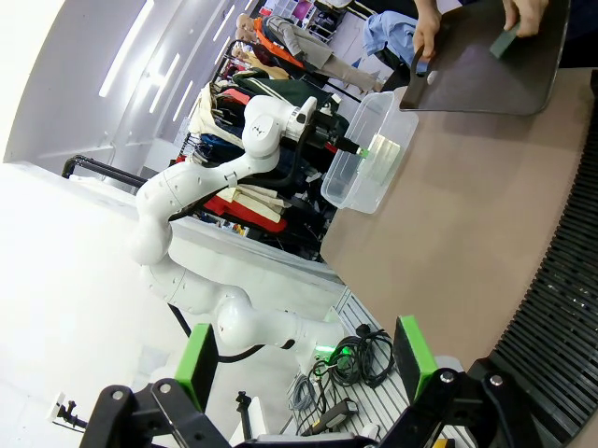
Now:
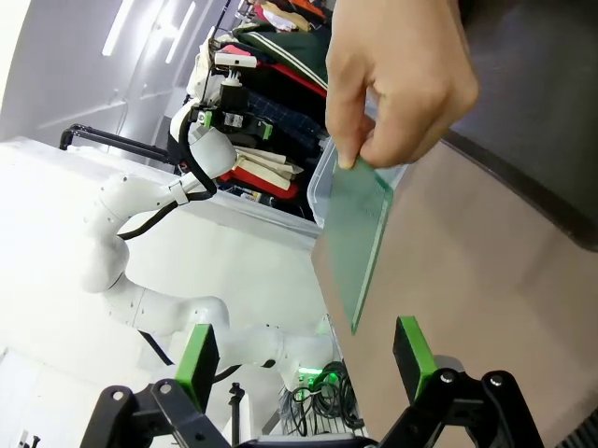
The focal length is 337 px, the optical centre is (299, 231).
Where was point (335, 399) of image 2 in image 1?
[354, 366]
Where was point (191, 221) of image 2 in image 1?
[193, 249]
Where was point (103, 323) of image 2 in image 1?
[95, 351]
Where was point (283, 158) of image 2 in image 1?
[274, 192]
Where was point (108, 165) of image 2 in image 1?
[109, 196]
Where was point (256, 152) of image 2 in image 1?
[250, 187]
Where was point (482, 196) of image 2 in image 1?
[458, 162]
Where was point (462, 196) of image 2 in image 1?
[444, 166]
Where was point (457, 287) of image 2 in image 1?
[450, 219]
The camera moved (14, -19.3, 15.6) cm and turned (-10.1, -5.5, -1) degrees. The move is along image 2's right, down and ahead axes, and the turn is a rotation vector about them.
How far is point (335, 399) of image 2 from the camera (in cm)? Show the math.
Match in image 1: (354, 366)
Lens distortion: too large to triangulate
Depth ≈ 76.1 cm
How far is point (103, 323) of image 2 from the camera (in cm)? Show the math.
Match in image 1: (95, 351)
Lens distortion: too large to triangulate
Depth ≈ 202.2 cm
